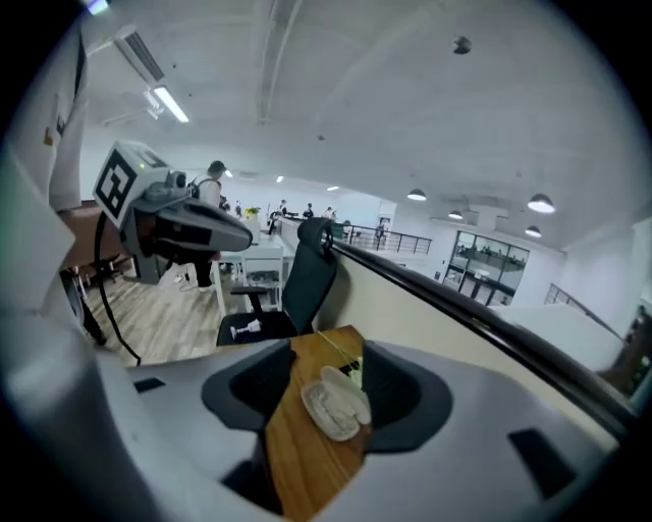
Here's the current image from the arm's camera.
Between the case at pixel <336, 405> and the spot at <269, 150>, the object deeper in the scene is the spot at <269, 150>.
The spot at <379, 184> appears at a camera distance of 4.72 m.
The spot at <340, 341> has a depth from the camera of 0.55 m.
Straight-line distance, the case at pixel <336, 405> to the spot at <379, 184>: 5.62 m.
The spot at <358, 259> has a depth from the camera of 0.65 m.
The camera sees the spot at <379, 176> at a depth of 4.49 m.
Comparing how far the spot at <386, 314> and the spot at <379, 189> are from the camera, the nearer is the spot at <386, 314>.
